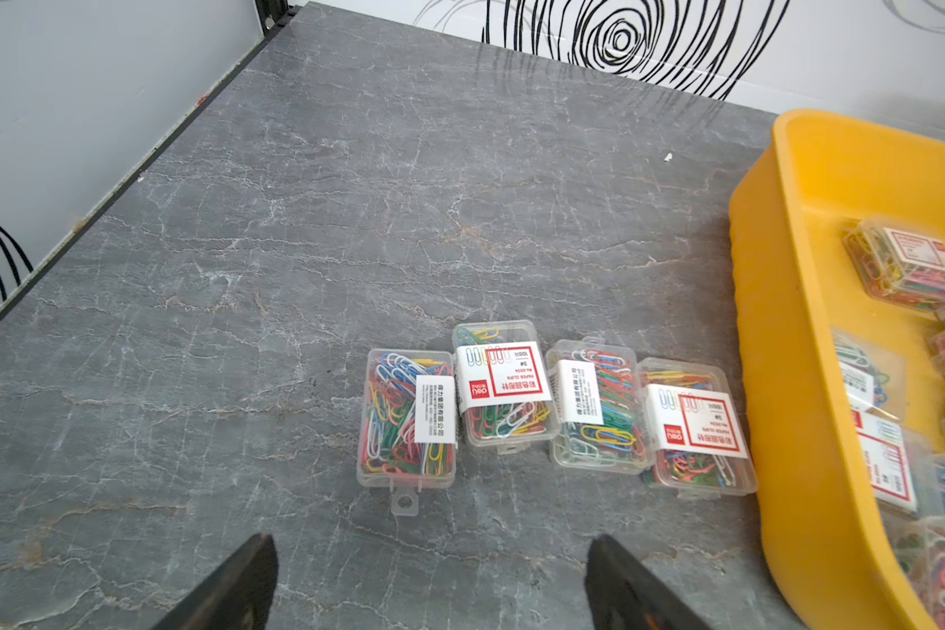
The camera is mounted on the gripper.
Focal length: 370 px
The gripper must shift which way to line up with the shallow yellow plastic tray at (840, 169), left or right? right
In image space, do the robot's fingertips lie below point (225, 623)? no
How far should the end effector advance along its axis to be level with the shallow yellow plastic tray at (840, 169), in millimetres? approx. 257 millimetres
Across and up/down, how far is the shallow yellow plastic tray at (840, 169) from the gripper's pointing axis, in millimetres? right 324 millimetres / up 66 millimetres
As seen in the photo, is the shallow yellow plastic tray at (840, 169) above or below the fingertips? above
